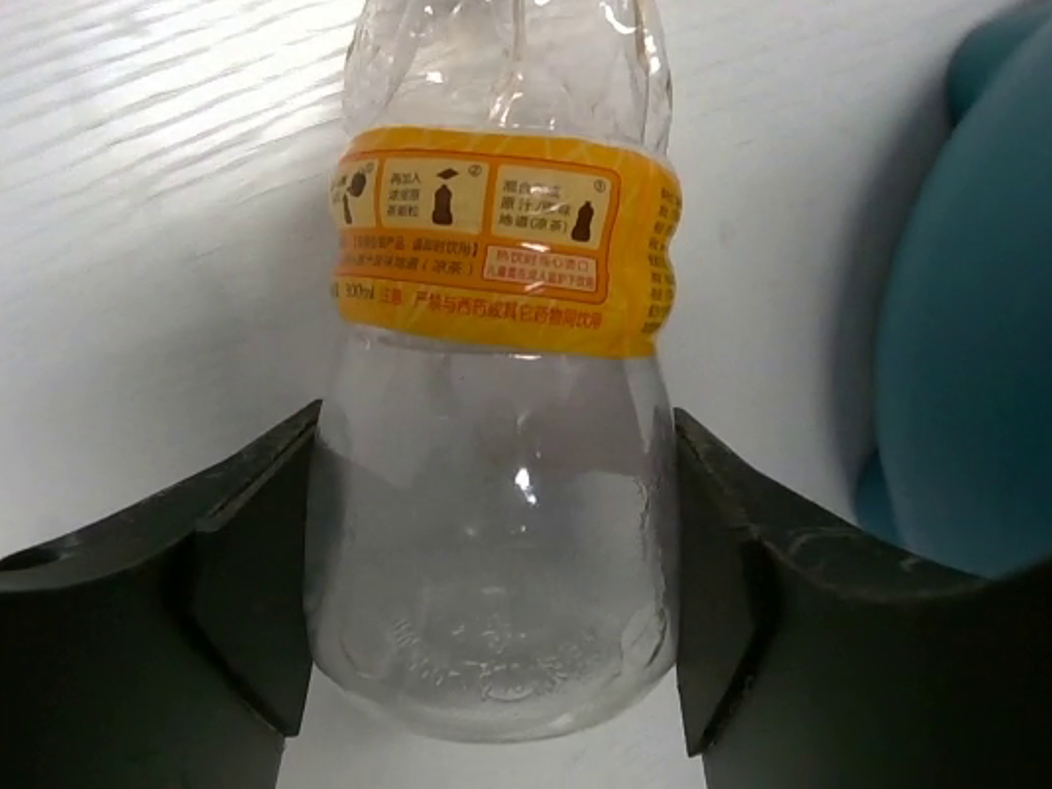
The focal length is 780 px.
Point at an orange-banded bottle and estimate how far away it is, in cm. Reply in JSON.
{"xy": [492, 540], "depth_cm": 11.1}
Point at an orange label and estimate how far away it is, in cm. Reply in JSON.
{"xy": [484, 239], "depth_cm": 10.5}
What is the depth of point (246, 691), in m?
0.095
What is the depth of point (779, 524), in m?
0.087
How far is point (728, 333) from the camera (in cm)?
19.4
